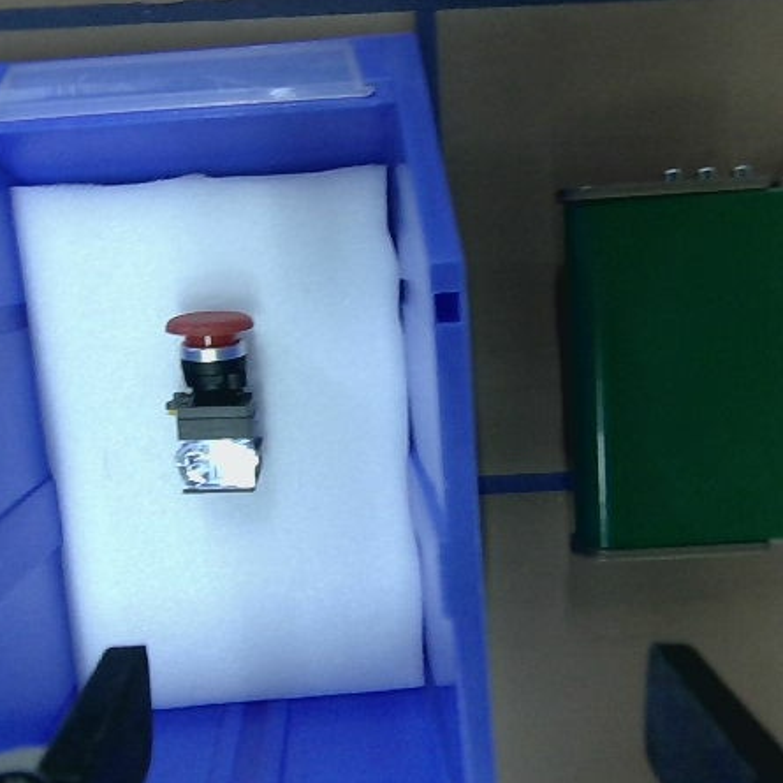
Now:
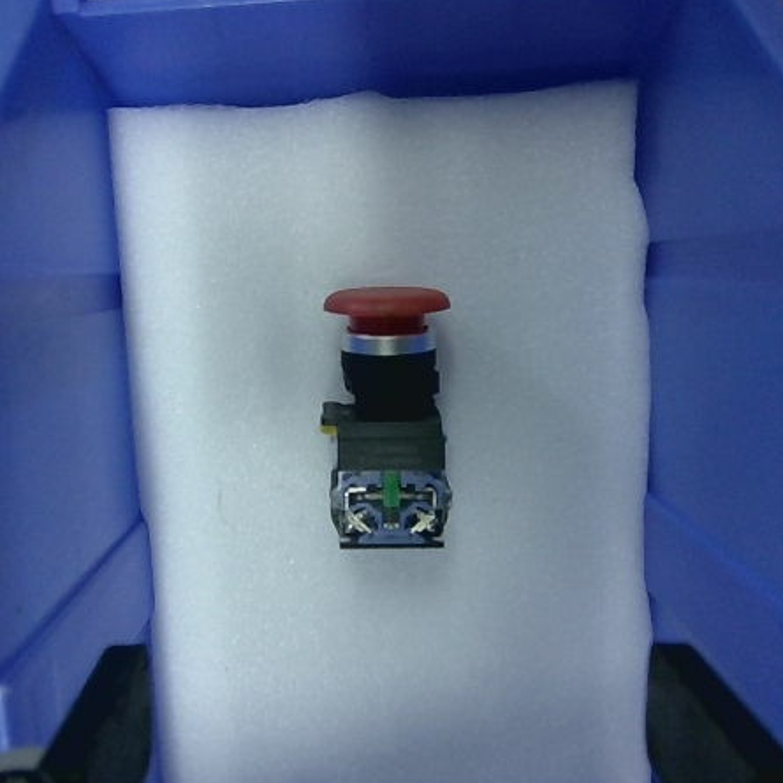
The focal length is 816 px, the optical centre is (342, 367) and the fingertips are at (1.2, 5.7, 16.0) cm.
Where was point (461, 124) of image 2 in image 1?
[263, 197]
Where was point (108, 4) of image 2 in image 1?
[0, 126]
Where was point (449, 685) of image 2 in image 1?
[277, 590]
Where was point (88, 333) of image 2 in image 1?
[2, 348]
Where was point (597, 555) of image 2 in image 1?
[377, 495]
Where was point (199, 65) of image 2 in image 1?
[73, 159]
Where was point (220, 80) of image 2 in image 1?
[89, 167]
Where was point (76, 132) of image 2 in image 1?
out of view
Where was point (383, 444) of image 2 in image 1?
[209, 422]
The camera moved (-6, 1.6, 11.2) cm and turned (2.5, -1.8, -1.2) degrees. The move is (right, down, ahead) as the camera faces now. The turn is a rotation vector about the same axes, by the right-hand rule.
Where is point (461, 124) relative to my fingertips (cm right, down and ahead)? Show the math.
Same point in image 1: (263, 197)
Lens distortion: small
With the camera's turn undone = (263, 197) rotated by (-2.5, 1.8, 1.2) degrees = (293, 233)
Disparity in x = 293 - 461 = -168 px
Pixels from centre = 293 - 342 = -49 px
Depth = (focal length · move right - pixels from centre · move ahead) / disparity = (816 · (-6) - (-49) · 11.2) / (-168) = (-4896 - (-548.8)) / (-168) = -4347.2 / (-168) = 25.9 cm
Right of the camera = (x - centre x) · depth / focal length = (461 - 342) · 25.9 / 816 = 3.8 cm
Down from the camera = (y - centre y) · depth / focal length = (124 - 367) · 25.9 / 816 = -7.7 cm
Offset = (right, down, depth) - fingertips = (3.8, -7.7, 25.9) - (1.2, 5.7, 16.0) = (2.6, -13.4, 9.9) cm
Between the fingers? no
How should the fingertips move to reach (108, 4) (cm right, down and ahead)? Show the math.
Same point in image 1: (0, 126)
Lens distortion: small
With the camera's turn undone = (0, 126) rotated by (-2.5, 1.8, 1.2) degrees = (38, 160)
Disparity in y = 160 - 4 = 156 px
Pixels from centre = 160 - 367 = -207 px
Depth = (focal length · move down - pixels from centre · move ahead) / disparity = (816 · 1.6 - (-207) · 11.2) / 156 = (1305.6 - (-2318.4)) / 156 = 3624 / 156 = 23.2 cm
Right of the camera = (x - centre x) · depth / focal length = (108 - 342) · 23.2 / 816 = -6.7 cm
Down from the camera = (y - centre y) · depth / focal length = (4 - 367) · 23.2 / 816 = -10.3 cm
Offset = (right, down, depth) - fingertips = (-6.7, -10.3, 23.2) - (1.2, 5.7, 16.0) = (-7.9, -16.0, 7.2) cm
Between the fingers? no
